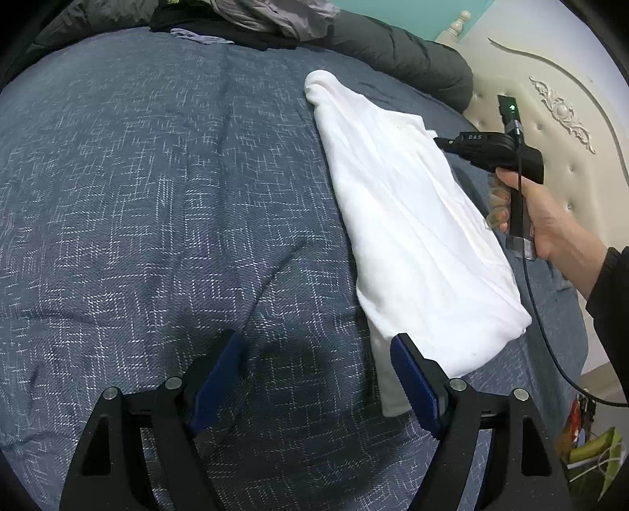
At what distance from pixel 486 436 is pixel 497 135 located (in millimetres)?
327

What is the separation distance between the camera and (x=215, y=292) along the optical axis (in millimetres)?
118

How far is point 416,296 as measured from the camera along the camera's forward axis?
0.141m

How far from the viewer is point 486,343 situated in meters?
0.146

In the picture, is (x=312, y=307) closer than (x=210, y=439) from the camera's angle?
No

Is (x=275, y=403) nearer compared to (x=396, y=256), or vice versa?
(x=275, y=403)

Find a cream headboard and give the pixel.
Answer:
[550,117]

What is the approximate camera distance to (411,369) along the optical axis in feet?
0.284

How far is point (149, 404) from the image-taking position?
0.192 feet

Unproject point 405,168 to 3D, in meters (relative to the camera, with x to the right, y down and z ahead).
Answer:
(0.093, -0.108, 0.232)

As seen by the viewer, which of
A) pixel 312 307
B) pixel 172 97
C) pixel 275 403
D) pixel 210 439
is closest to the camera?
pixel 210 439

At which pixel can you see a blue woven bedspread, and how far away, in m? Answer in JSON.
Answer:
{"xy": [157, 196], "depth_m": 0.121}

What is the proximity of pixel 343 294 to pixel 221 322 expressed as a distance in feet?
0.256

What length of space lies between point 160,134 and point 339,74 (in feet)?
1.429

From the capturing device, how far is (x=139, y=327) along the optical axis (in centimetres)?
9.4

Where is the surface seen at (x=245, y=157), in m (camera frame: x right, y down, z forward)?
(-0.054, -0.086, 0.166)

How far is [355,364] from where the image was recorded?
14.0cm

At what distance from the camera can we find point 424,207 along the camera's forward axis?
21.2 centimetres

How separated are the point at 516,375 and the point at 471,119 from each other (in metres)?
1.026
